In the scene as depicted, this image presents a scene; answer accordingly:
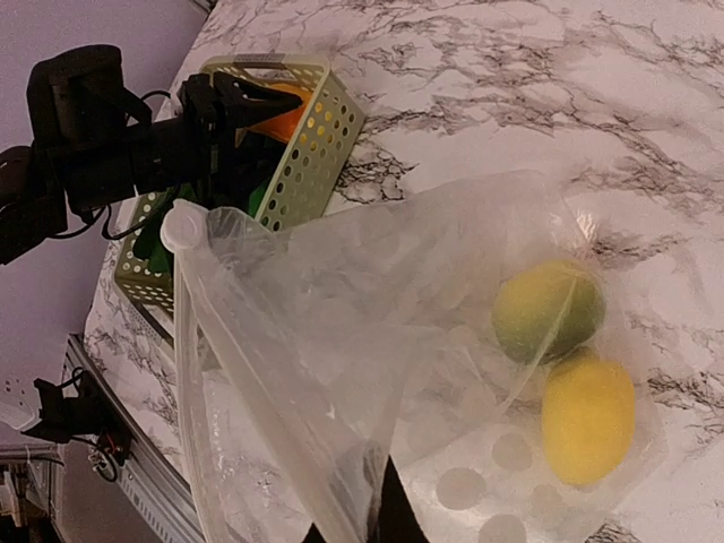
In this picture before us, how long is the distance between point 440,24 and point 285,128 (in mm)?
196

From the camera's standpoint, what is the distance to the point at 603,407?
0.179 metres

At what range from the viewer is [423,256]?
289 mm

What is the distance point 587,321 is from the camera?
21.6 centimetres

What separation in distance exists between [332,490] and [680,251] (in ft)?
0.926

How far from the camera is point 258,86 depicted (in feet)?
1.023

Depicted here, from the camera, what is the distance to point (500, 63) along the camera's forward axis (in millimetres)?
304

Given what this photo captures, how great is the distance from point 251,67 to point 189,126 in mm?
124

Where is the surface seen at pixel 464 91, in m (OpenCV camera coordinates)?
(0.100, -0.160, 0.317)

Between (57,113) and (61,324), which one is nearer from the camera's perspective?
(57,113)

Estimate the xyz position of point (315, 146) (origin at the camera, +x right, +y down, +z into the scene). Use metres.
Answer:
(-0.032, -0.104, 0.323)

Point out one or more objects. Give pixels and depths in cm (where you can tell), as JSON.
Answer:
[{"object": "green-yellow fruit", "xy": [546, 308], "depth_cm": 22.3}, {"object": "yellow lemon", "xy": [587, 415], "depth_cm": 18.2}, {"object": "bag", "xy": [339, 339]}]

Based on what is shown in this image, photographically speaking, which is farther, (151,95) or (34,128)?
(151,95)

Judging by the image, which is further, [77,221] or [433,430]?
[77,221]

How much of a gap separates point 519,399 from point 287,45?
479 mm

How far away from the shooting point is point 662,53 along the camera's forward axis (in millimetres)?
227

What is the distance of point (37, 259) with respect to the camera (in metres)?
0.555

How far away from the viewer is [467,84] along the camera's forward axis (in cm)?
31.7
